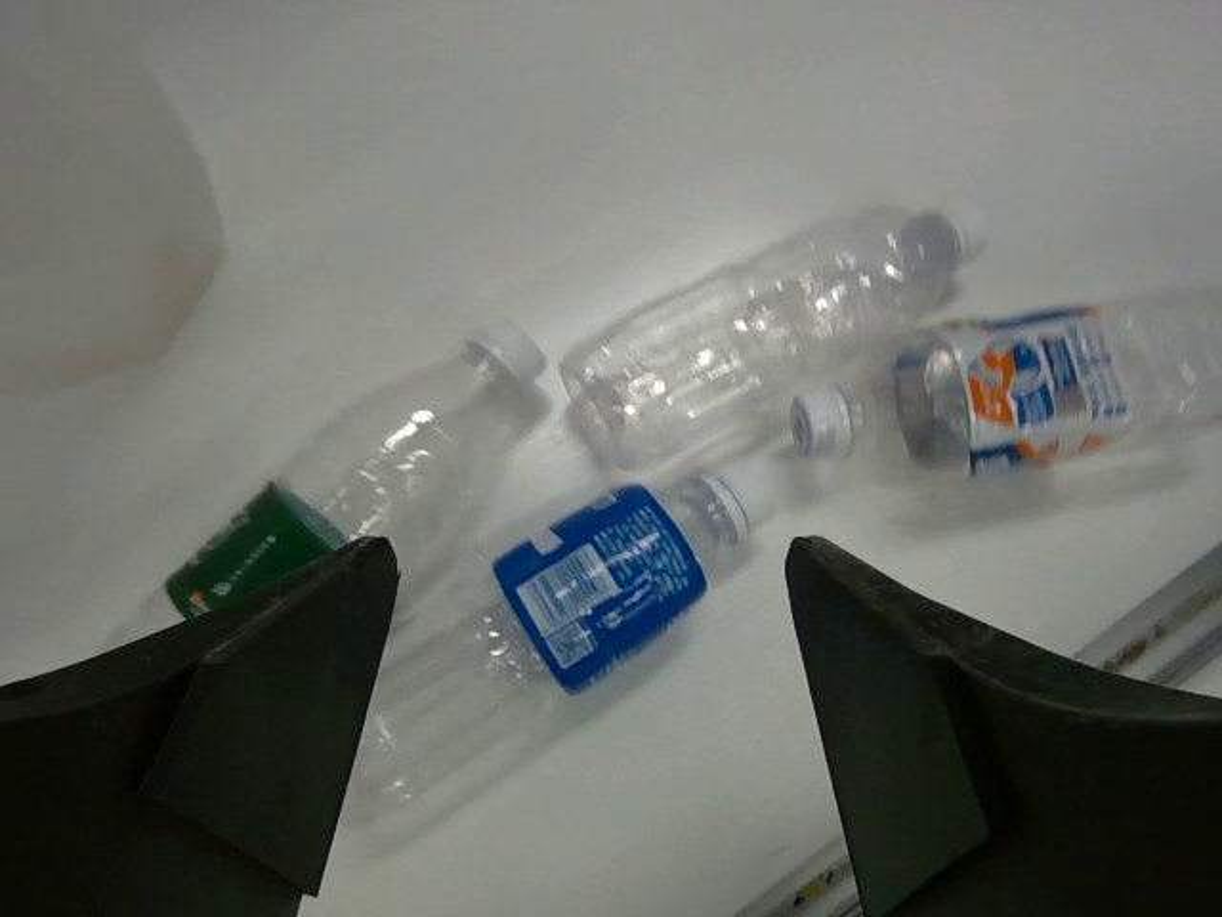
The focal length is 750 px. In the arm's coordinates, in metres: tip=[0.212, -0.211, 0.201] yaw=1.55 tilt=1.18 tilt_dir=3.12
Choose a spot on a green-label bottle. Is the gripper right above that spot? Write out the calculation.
Green-label bottle: at (325, 522)
Spot straight below the gripper: (597, 615)
Error right in the image ≈ -0.105 m
Error up in the image ≈ 0.035 m
Image right, in the arm's axes = (cos(yaw), sin(yaw)) = (cos(1.55), sin(1.55)) = (0.021, 1.000)
Image up, in the arm's axes = (-sin(yaw), cos(yaw)) = (-1.000, 0.021)
Move = error right × image right + error up × image up = -0.105 × (0.021, 1.000) + 0.035 × (-1.000, 0.021) = (-0.037, -0.104) m
Target = tip + move = (0.212, -0.211) + (-0.037, -0.104) = (0.175, -0.315) m
Distance to move = √((-0.037)² + (-0.104)²) = 0.110 m
Lined up (within 0.02 m)? 0.110 ≥ 0.02, so no
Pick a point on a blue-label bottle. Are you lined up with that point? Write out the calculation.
Blue-label bottle: at (585, 589)
Spot straight below the gripper: (597, 615)
Error right in the image ≈ -0.004 m
Error up in the image ≈ 0.009 m
Image right, in the arm's axes = (cos(yaw), sin(yaw)) = (cos(1.55), sin(1.55)) = (0.021, 1.000)
Image up, in the arm's axes = (-sin(yaw), cos(yaw)) = (-1.000, 0.021)
Move = error right × image right + error up × image up = -0.004 × (0.021, 1.000) + 0.009 × (-1.000, 0.021) = (-0.009, -0.004) m
Target = tip + move = (0.212, -0.211) + (-0.009, -0.004) = (0.203, -0.215) m
Distance to move = √((-0.009)² + (-0.004)²) = 0.010 m
Lined up (within 0.02 m)? 0.010 < 0.02, so yes
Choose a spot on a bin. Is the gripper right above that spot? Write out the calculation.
Bin: at (86, 213)
Spot straight below the gripper: (597, 615)
Error right in the image ≈ -0.191 m
Error up in the image ≈ 0.144 m
Image right, in the arm's axes = (cos(yaw), sin(yaw)) = (cos(1.55), sin(1.55)) = (0.021, 1.000)
Image up, in the arm's axes = (-sin(yaw), cos(yaw)) = (-1.000, 0.021)
Move = error right × image right + error up × image up = -0.191 × (0.021, 1.000) + 0.144 × (-1.000, 0.021) = (-0.148, -0.188) m
Target = tip + move = (0.212, -0.211) + (-0.148, -0.188) = (0.064, -0.399) m
Distance to move = √((-0.148)² + (-0.188)²) = 0.239 m
Lined up (within 0.02 m)? 0.239 ≥ 0.02, so no
